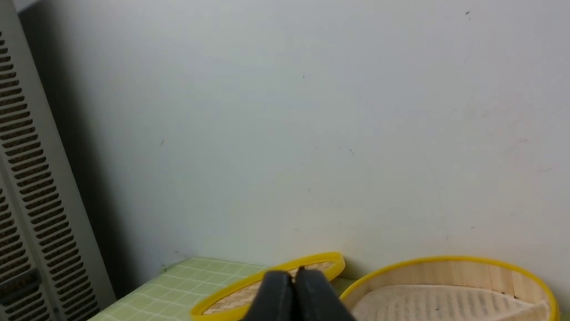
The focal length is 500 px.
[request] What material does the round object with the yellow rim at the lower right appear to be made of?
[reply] Woven bamboo or wicker
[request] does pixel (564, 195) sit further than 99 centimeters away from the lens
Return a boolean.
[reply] false
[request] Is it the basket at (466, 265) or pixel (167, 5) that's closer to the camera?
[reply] basket at (466, 265)
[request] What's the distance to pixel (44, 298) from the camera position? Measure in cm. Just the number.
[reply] 107.5
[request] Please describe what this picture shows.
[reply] The picture shows a dark gripper in front of two shallow, yellow-rimmed woven items on a green surface, with a plain pale wall behind them and a slatted panel on the left.
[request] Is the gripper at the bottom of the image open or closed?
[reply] It appears closed
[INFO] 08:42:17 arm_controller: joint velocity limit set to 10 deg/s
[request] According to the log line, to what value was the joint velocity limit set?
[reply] 10 deg/s
